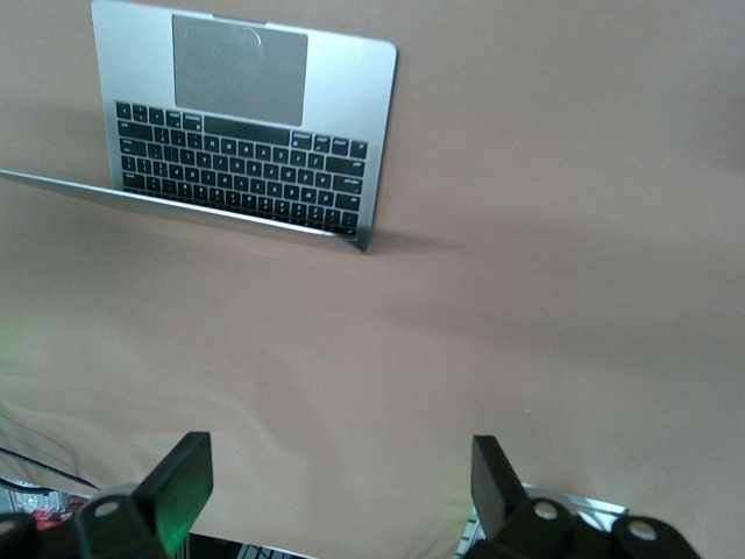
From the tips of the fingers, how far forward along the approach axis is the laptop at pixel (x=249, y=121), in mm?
321

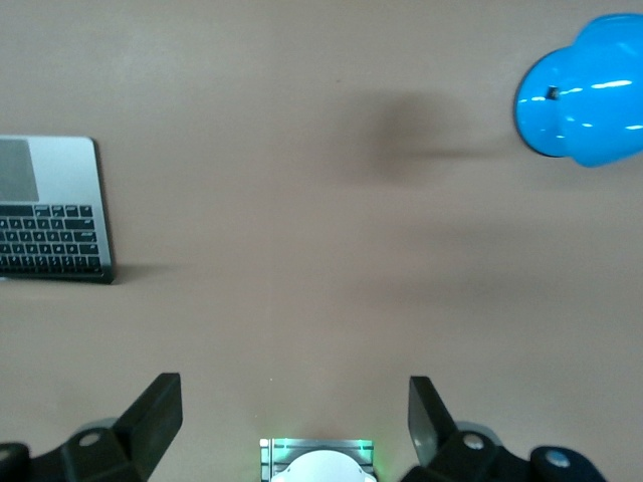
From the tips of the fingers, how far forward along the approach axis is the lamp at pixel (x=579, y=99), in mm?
157

